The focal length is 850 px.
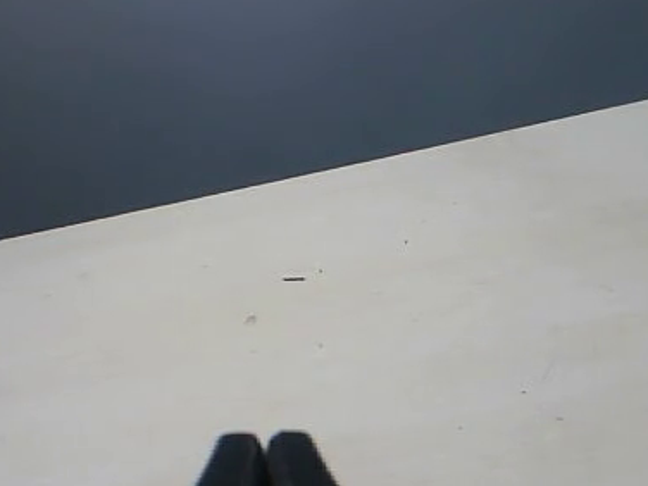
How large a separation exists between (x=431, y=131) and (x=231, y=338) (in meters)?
0.654

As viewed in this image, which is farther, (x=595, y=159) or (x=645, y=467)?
(x=595, y=159)

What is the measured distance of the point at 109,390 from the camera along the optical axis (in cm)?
49.2

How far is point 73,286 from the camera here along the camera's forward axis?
61.7 cm

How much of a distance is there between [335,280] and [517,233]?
0.124 metres

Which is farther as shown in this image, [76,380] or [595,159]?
[595,159]

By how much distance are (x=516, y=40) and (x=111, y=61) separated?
0.485 metres

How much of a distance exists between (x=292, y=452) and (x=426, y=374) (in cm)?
35.4

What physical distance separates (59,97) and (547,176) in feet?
2.000

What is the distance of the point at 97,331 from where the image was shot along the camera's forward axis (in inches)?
21.80

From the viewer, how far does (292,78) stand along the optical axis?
1.033m

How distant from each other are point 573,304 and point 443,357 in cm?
8.2

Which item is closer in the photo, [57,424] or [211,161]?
[57,424]

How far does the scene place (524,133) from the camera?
28.56 inches

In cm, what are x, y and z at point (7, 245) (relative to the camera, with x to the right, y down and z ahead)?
(-27.0, 0.2, 70.6)

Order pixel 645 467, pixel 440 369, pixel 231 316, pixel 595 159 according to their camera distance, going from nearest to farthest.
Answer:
pixel 645 467 < pixel 440 369 < pixel 231 316 < pixel 595 159

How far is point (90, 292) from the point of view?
60.4 cm

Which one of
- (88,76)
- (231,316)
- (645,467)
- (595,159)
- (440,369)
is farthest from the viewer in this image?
(88,76)

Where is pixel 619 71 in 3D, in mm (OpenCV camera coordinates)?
(361, -210, 1095)

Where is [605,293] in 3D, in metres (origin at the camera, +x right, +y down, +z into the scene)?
(0.157, 0.029, 0.492)

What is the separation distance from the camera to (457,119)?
43.59 inches

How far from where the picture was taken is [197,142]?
105.5 centimetres

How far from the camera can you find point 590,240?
0.551 metres
